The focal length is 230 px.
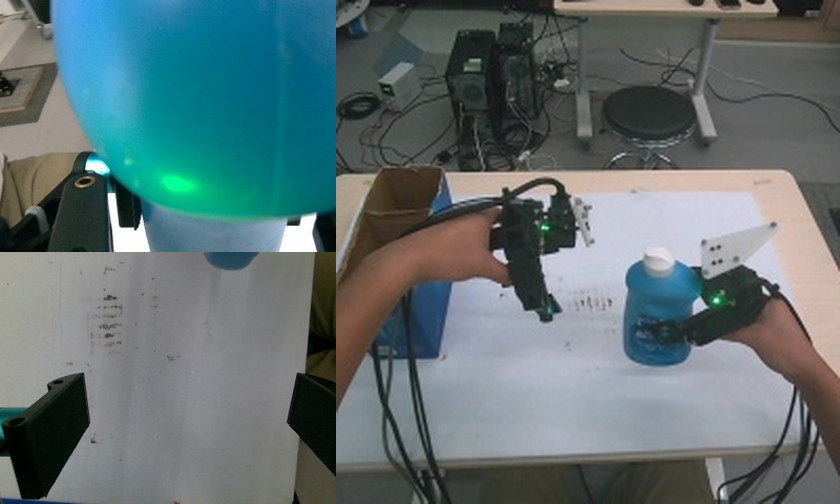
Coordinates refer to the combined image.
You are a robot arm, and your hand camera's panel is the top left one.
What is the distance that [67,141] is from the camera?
1065 millimetres

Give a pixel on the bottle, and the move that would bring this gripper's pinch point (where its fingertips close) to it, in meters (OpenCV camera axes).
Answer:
[228, 105], offset (-0.001, -0.011, -0.067)

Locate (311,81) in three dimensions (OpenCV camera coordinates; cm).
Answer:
(2.7, -0.9, 4.2)

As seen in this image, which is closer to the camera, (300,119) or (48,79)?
(300,119)

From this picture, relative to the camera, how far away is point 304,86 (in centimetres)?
4.3

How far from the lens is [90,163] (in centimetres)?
9.2

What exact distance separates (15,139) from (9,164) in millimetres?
809

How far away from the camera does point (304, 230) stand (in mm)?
210

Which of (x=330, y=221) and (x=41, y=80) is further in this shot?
(x=41, y=80)

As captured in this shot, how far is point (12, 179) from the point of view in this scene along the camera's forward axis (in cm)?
40.2

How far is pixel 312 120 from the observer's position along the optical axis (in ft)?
0.15

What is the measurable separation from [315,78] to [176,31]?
0.091 feet

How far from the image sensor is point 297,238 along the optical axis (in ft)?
0.68

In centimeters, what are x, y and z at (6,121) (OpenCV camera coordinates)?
(-82.6, -2.4, 119.6)

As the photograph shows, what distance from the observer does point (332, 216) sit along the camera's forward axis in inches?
2.51

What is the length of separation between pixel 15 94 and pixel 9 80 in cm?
16.3

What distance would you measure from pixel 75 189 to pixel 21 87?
1528 mm

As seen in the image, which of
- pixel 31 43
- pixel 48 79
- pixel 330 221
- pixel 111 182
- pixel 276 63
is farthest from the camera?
pixel 31 43
